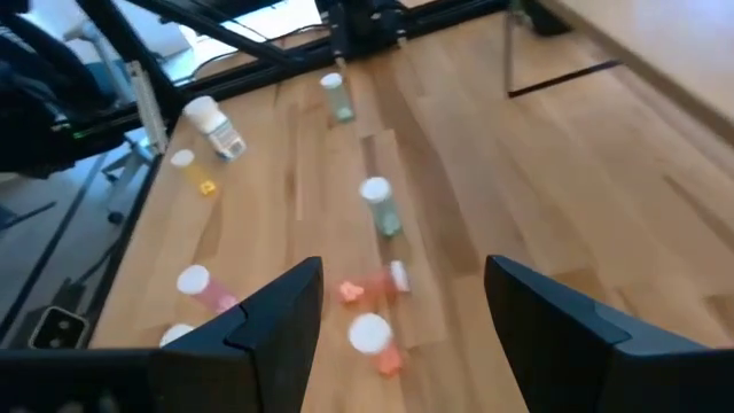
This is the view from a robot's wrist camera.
[request] Question for the scene: gripper goes 8.4 centimeters ahead in its facing direction — is the pink bottle near (197, 285) still beyond it? (yes/no)
[reply] yes
[request] Which way and how far, on each of its three axes, should the hand travel to reach the white cap near (371, 332)?
[reply] To land the fingertips on the white cap near (371, 332), translate the gripper 1.3 centimeters to the left, 11.0 centimeters down and 10.8 centimeters forward.
[request] Need to align with the pink bottle near (197, 285): what's my horizontal and vertical correction?
[reply] To line the gripper up with the pink bottle near (197, 285), it should move 16.2 centimeters to the left and 11.6 centimeters down.
